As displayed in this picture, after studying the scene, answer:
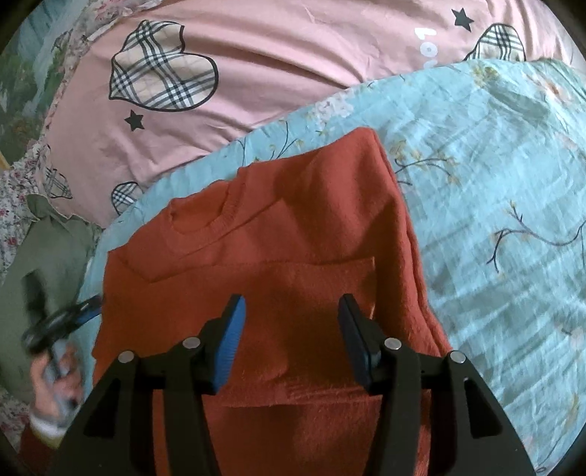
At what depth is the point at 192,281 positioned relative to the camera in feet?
0.721

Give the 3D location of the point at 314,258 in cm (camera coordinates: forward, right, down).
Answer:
(17.6, 1.6, 1.5)

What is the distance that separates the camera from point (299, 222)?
0.199m

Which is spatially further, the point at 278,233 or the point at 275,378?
the point at 278,233

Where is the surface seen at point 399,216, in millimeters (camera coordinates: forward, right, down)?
(149, 75, -15)

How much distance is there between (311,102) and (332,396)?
34.8 cm

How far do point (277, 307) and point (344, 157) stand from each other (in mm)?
130

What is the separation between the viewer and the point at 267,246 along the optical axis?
0.674ft

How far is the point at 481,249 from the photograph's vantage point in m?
0.121

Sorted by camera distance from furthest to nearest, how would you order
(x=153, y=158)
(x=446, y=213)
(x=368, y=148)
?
1. (x=153, y=158)
2. (x=368, y=148)
3. (x=446, y=213)

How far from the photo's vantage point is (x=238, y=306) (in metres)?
0.110

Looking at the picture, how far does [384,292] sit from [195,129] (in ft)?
1.198

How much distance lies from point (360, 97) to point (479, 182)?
0.196m

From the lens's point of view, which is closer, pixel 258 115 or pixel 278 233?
pixel 278 233

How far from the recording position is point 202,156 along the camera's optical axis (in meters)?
0.374

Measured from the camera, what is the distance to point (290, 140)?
11.25 inches

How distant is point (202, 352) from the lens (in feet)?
0.242
